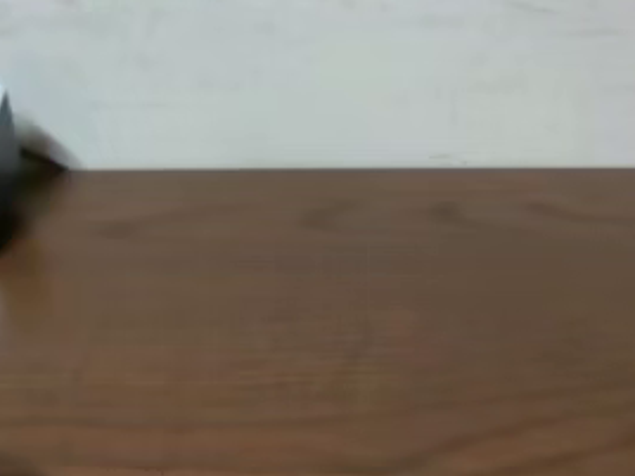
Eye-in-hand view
Do you think the spot at <363, 211> or the spot at <382, 290> is closer to the camera?
Options: the spot at <382, 290> | the spot at <363, 211>
the spot at <382, 290>
Along the viewing direction, how far away is the spot at <247, 346>?
Options: 0.403 meters | 1.211 meters | 0.699 meters
0.403 meters
distance camera the spot at <546, 3>
Options: 0.308 meters | 0.541 meters | 0.951 meters | 0.175 meters
0.541 meters
Can you see whether the spot at <112, 325> or the spot at <95, 145> is farther from the camera?
Options: the spot at <95, 145> | the spot at <112, 325>
the spot at <95, 145>
What's the range from the camera to the spot at <283, 266>?
Options: 0.478 meters | 0.101 meters | 0.220 meters
0.478 meters
